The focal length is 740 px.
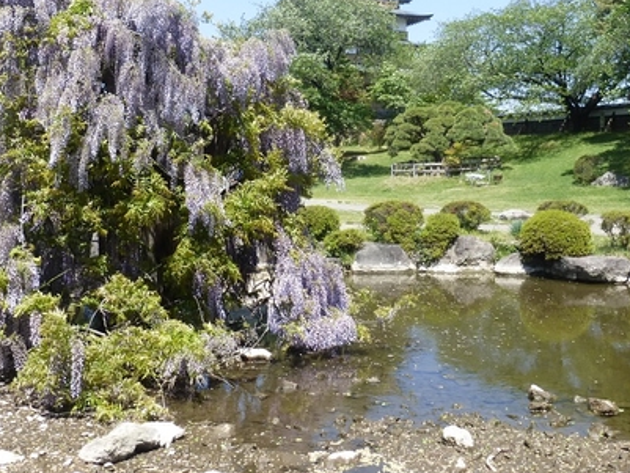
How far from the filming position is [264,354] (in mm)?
10161

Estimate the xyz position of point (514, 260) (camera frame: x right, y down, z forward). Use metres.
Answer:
(4.79, 0.55, 18.01)

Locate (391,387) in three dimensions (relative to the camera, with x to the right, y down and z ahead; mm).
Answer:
(944, 1841, 9309)

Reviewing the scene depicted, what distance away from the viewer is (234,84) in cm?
972

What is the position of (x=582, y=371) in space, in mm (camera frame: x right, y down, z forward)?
(3615, 1817, 10284)

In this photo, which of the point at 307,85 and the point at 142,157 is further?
the point at 307,85

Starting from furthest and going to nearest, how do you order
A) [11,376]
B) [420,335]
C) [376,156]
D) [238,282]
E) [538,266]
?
[376,156] > [538,266] > [420,335] > [238,282] > [11,376]

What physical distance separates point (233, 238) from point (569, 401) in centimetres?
464

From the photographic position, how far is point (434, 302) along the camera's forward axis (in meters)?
15.0

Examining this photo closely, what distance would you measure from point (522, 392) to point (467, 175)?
2291 centimetres

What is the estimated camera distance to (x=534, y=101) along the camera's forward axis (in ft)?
120

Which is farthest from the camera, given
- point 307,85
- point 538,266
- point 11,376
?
point 307,85

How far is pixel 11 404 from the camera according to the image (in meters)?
7.93

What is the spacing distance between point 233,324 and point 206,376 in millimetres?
1614

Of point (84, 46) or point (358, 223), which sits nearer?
point (84, 46)

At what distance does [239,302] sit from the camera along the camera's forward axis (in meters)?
10.2

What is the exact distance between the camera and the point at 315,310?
9813mm

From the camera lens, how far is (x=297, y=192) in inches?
420

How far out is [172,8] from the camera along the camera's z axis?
896cm

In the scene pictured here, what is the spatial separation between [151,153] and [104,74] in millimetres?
1166

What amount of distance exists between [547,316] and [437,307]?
79.8 inches

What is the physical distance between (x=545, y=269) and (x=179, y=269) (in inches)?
429

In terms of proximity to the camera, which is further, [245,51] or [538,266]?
[538,266]
